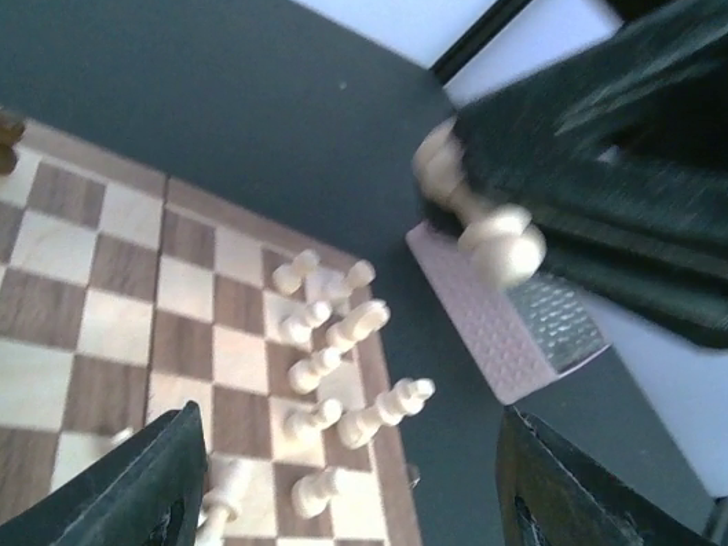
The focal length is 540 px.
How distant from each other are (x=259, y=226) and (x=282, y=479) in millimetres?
145

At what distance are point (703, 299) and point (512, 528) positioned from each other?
6.0 centimetres

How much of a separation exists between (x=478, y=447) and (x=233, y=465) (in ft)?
0.74

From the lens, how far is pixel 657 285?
0.11 m

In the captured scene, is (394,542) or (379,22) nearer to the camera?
(394,542)

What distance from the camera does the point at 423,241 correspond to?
47.1cm

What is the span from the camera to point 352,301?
1.101 ft

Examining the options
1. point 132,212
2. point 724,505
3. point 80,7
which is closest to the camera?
point 132,212

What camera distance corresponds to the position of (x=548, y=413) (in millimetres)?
483

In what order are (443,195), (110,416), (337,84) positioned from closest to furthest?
(443,195) → (110,416) → (337,84)

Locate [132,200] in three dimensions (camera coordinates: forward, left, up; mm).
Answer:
(260, 113, 36)

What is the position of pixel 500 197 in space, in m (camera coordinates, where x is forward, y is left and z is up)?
(0.085, -0.021, 0.012)

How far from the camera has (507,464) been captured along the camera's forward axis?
0.09m

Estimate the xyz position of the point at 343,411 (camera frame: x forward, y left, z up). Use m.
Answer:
(0.280, 0.011, -0.071)

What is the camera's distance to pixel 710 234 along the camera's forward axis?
0.267 feet

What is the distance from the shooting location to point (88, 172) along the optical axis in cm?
25.0

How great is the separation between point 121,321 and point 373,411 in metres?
0.12

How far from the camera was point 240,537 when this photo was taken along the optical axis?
0.675 ft

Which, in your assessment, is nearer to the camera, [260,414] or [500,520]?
[260,414]

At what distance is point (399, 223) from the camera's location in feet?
1.61

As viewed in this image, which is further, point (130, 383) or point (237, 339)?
point (237, 339)

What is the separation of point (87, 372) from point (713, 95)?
212mm
